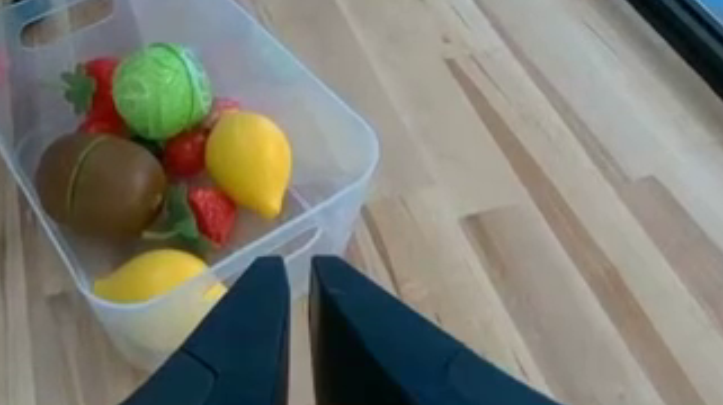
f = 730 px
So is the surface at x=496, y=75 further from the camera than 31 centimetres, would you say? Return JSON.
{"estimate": true}
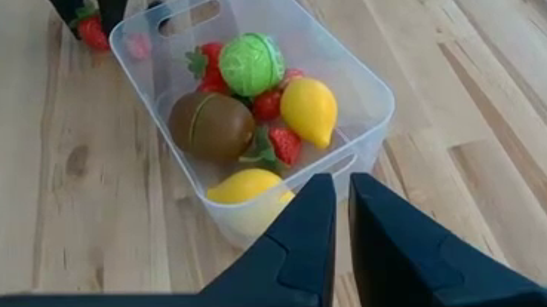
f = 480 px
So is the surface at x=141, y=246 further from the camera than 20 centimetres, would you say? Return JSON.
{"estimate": true}
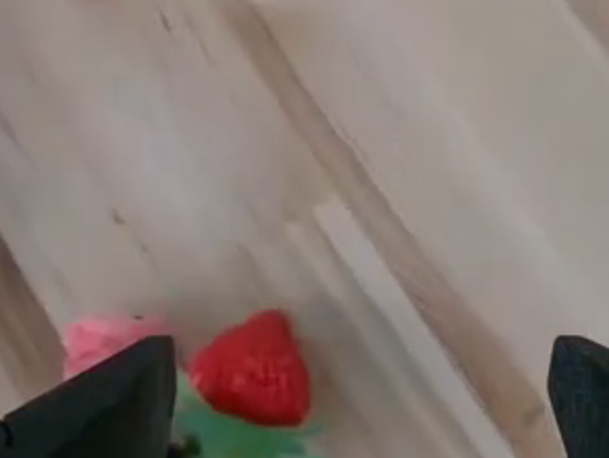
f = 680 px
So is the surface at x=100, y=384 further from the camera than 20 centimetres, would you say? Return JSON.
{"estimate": false}
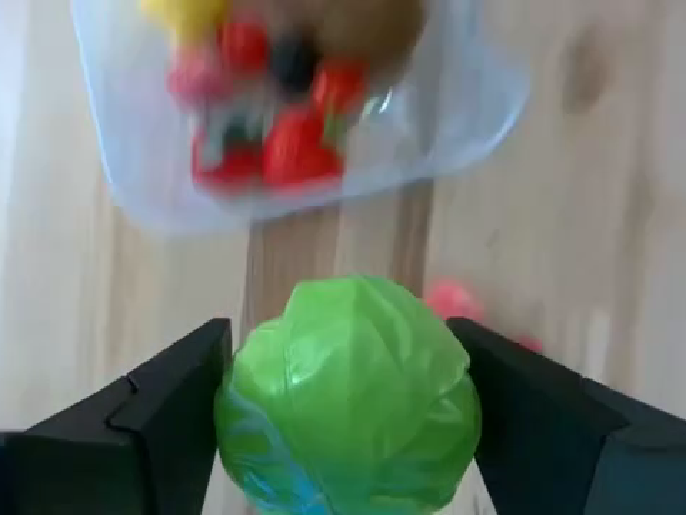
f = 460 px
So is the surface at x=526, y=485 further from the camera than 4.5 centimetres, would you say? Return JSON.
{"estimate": true}
